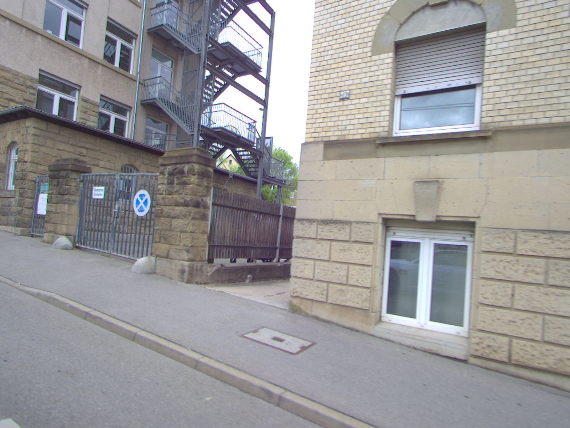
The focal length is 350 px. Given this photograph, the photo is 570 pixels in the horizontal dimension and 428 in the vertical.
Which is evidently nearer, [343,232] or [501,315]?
[501,315]

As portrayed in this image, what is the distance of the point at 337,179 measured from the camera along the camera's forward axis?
18.0ft

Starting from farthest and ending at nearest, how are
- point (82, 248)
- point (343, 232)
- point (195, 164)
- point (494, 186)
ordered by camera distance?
1. point (82, 248)
2. point (195, 164)
3. point (343, 232)
4. point (494, 186)

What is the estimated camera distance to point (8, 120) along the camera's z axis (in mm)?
11767

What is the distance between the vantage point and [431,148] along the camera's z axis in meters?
4.80

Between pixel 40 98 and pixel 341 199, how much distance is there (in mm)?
20547

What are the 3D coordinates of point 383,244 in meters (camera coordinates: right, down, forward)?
(1.46, 0.44, 5.20)

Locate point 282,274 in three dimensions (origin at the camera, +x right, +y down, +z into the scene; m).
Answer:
(-0.07, 1.67, 10.04)

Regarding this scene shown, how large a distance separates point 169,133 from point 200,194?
16.5 m

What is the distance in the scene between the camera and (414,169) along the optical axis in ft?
16.1

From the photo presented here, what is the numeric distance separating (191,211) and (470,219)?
4940mm

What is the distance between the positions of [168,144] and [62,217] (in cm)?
1317

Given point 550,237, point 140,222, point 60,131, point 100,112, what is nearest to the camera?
point 550,237

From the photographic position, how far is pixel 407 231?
5.14m

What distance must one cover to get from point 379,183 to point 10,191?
11816 mm

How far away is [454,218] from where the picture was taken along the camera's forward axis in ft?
15.2

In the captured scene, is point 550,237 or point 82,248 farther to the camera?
point 82,248

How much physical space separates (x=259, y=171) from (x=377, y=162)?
602 inches

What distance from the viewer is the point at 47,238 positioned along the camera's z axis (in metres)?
9.71

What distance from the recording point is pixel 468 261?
4769mm

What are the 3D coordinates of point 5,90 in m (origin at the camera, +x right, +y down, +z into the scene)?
(-11.42, -4.85, 14.50)

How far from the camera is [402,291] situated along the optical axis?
211 inches

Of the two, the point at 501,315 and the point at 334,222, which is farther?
the point at 334,222
